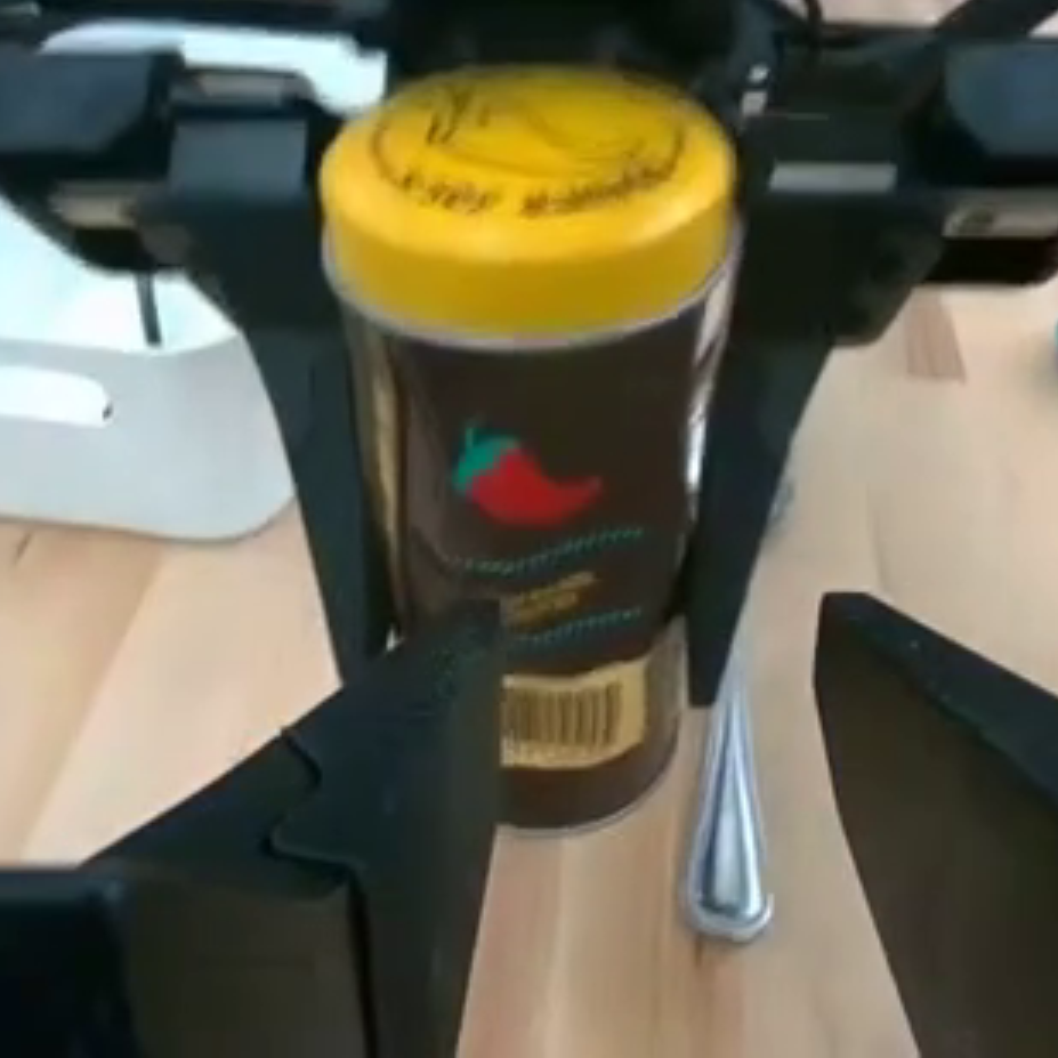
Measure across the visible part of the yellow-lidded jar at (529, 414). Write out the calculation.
Physical size ≈ 11.1 cm
Endpoints: (529, 66), (529, 826)
Size in pixels = 826 - 66 = 760 px
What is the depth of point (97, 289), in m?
0.421
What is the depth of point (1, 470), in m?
0.330
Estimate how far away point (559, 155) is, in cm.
12.5
